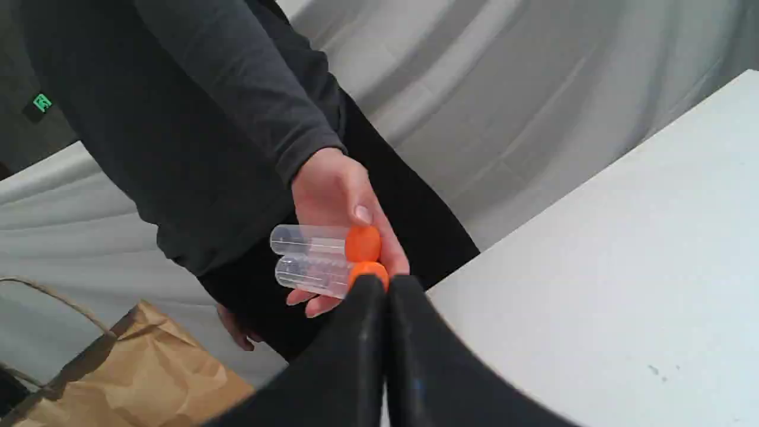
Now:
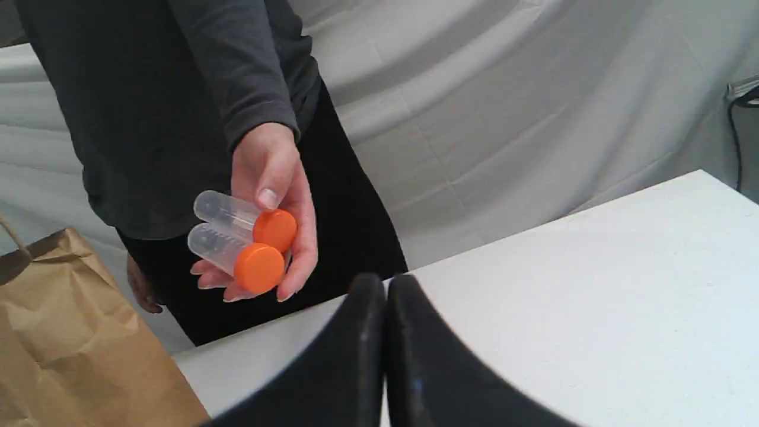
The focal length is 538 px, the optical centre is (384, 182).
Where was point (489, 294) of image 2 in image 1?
[561, 257]
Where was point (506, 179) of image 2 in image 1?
[554, 137]
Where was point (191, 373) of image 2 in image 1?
hidden
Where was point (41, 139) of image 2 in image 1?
[110, 225]
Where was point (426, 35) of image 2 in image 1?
[432, 20]
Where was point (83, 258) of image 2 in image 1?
[160, 326]
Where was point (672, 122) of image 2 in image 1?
[712, 29]
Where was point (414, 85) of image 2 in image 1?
[435, 72]
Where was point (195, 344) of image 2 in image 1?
hidden
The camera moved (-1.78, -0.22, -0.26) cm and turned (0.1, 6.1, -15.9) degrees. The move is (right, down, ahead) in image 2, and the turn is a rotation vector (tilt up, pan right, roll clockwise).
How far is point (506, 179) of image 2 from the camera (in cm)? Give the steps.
In image 1: (554, 137)
Lens distortion: small
With the camera's turn undone = (554, 137) rotated by (-0.1, -6.1, 15.9) degrees = (499, 178)
Shift in x = 499 − 506 = -7 px, too small to triangulate
Depth by eye ≈ 126.9 cm
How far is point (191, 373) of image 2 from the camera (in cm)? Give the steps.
In image 1: hidden, so can't triangulate
Depth by eye ≈ 74.4 cm
